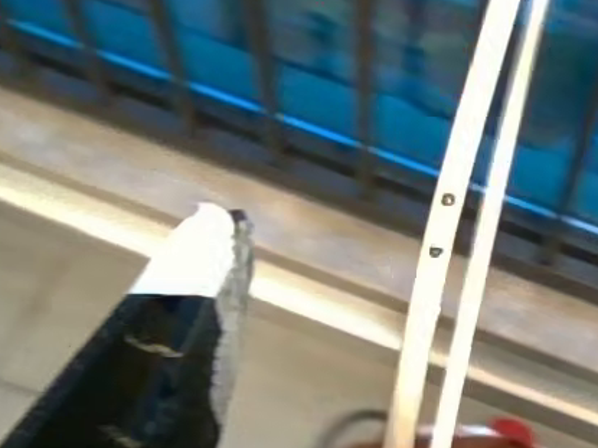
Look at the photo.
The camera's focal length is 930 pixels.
Between the spot at pixel <273, 281> and the spot at pixel <320, 88>, the nearer to the camera turns out to be the spot at pixel <320, 88>.
The depth of the spot at pixel <379, 87> is 1.10 metres.
The spot at pixel <283, 442> sits 1.43 metres from the camera.
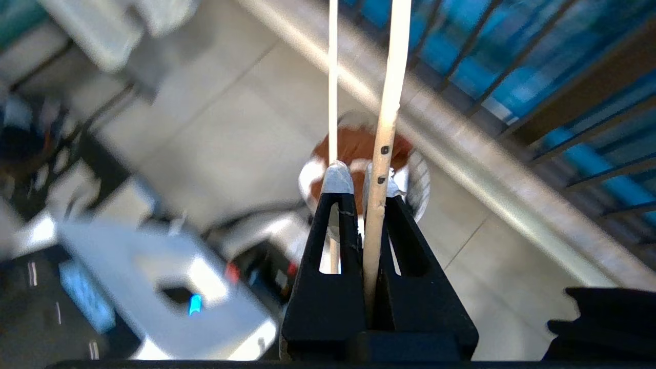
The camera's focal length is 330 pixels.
Between the spot at pixel <590, 60> and the spot at pixel <462, 242>, the nearer to the camera turns out to be the spot at pixel <590, 60>.
The depth of the spot at pixel <191, 192> is 1.37 metres.
The spot at pixel <68, 92> sits 1.48 metres from the camera.
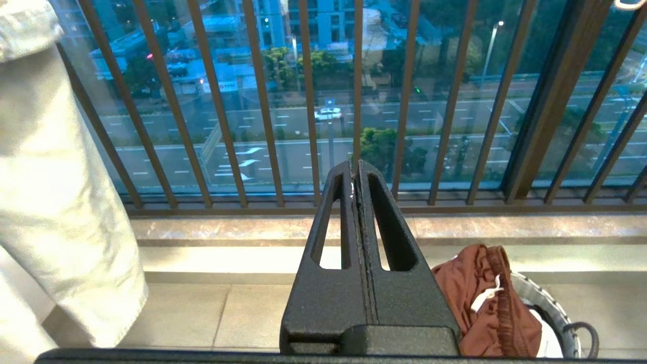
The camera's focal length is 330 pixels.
Between the spot at pixel <244, 298> and the spot at pixel <472, 309>, the nearer to the camera turns out to be the spot at pixel <472, 309>.
The depth of the spot at pixel <365, 104> is 0.91 metres.
The spot at pixel <244, 225> sits 1.13 metres from the camera.
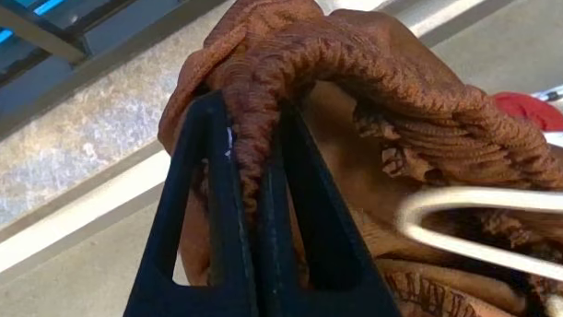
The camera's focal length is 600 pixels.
The depth of the spot at pixel <61, 148> is 0.64 metres.
The spot at pixel <38, 4> sits 0.51 metres from the camera.
